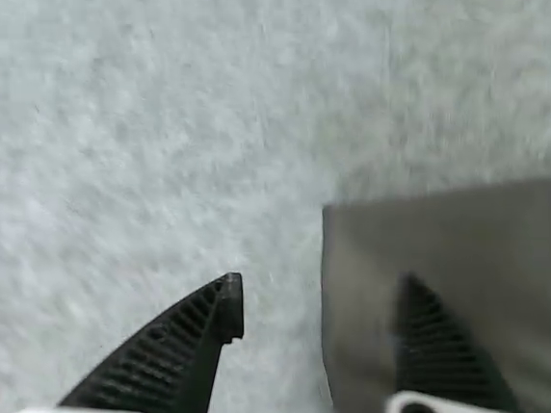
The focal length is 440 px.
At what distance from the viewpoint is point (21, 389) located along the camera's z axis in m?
0.201

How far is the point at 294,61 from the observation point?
185 millimetres

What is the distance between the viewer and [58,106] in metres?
0.183

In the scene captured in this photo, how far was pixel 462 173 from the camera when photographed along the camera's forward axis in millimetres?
194

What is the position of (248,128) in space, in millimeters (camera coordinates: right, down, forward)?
(-12, -33, 188)

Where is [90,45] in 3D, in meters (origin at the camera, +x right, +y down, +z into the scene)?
(-0.077, -0.067, 0.180)

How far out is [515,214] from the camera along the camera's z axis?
0.198m

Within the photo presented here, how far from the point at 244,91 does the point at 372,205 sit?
74 millimetres

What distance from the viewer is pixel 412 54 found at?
0.186 meters

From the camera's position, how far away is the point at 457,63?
188 millimetres

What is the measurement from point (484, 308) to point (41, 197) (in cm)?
20.3

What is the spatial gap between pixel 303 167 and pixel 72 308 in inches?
4.77

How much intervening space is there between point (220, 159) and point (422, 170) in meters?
0.088

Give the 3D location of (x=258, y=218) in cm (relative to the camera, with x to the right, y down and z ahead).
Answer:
(-0.7, 0.5, 19.3)

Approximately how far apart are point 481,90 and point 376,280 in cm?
9.3

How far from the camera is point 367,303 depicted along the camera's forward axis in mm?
201

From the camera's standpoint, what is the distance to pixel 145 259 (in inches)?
7.63

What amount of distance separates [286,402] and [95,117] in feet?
0.508
